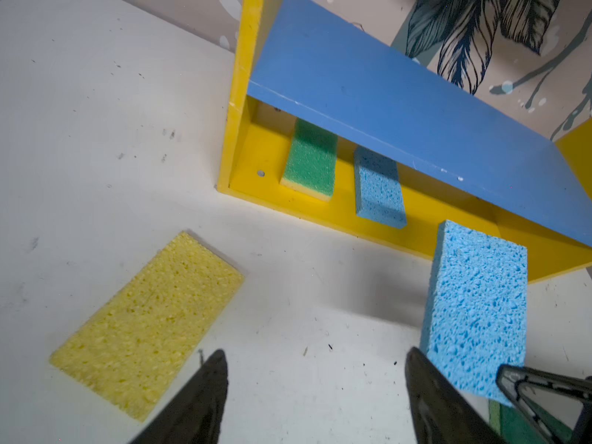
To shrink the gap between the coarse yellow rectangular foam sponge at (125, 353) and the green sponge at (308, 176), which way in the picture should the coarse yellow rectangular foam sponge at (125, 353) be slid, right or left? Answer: right
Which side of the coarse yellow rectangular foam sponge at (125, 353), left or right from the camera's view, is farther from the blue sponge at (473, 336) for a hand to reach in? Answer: left
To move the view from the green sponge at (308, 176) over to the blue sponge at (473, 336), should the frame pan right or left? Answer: right
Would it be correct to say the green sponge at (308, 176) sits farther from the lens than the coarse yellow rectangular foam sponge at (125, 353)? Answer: yes
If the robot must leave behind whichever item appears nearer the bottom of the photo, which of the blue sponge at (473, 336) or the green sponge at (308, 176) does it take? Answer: the green sponge
